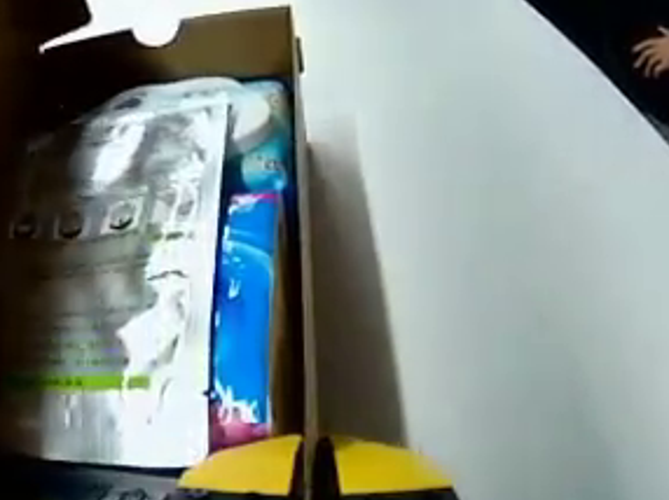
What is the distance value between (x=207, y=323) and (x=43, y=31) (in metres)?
0.208

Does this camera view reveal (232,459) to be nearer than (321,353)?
Yes

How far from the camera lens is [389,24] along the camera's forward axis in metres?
0.432

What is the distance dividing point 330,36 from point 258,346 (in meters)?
0.355

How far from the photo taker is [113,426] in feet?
0.397

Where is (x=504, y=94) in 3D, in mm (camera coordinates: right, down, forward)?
(126, -112, 335)

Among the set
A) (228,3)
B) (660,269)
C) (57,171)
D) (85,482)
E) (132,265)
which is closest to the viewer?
(85,482)

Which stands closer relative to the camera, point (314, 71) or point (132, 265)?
point (132, 265)

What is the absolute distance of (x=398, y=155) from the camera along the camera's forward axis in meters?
0.290

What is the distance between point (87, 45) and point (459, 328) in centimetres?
24.9

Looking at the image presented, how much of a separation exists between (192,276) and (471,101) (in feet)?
0.831

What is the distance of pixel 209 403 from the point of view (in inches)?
5.03

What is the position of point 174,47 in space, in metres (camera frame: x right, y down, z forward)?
(-0.088, -0.112, 0.248)

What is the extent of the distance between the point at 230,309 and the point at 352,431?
7.0 centimetres

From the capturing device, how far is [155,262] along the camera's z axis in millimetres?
157

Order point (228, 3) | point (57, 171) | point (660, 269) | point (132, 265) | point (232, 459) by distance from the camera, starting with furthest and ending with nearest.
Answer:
point (228, 3)
point (660, 269)
point (57, 171)
point (132, 265)
point (232, 459)

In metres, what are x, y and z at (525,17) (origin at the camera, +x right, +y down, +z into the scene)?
(0.202, -0.237, 0.444)

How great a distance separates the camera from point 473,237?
0.242m

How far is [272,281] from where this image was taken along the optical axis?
15.8 cm

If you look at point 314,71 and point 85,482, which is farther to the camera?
point 314,71

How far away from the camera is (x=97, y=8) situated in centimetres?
57.5

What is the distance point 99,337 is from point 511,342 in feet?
0.527

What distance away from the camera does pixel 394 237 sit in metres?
0.246
